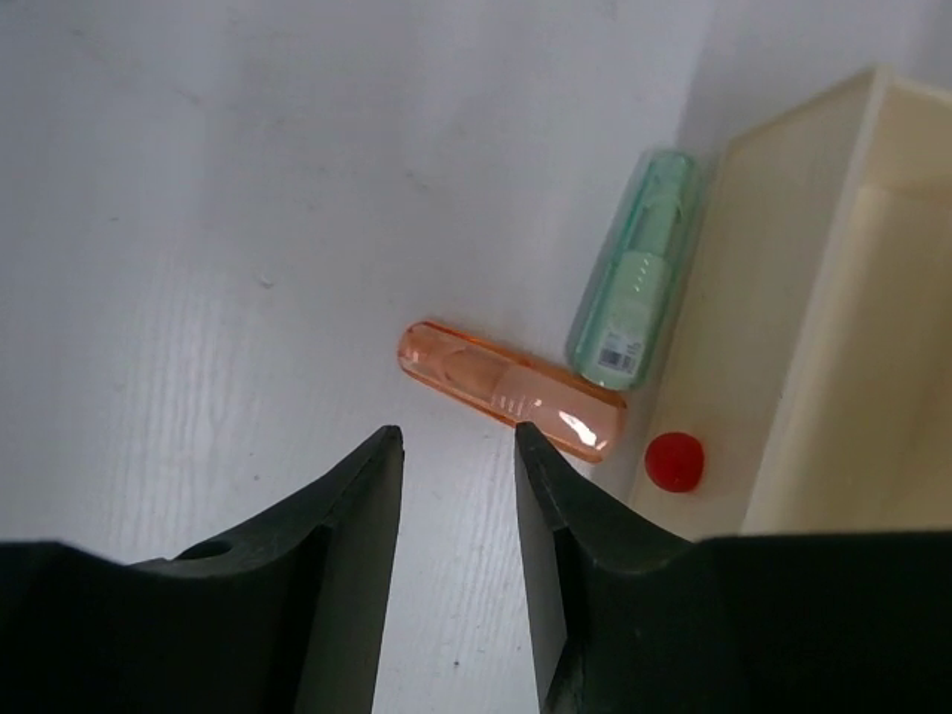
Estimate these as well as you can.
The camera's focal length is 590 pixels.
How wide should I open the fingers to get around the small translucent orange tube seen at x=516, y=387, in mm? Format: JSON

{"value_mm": 24}

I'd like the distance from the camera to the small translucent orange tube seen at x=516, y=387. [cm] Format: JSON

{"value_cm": 20.7}

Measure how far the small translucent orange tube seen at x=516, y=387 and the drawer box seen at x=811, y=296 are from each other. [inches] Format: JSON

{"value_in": 3.8}

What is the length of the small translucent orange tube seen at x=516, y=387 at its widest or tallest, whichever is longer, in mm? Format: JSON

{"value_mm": 85}

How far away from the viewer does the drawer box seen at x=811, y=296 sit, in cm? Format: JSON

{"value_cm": 14.2}

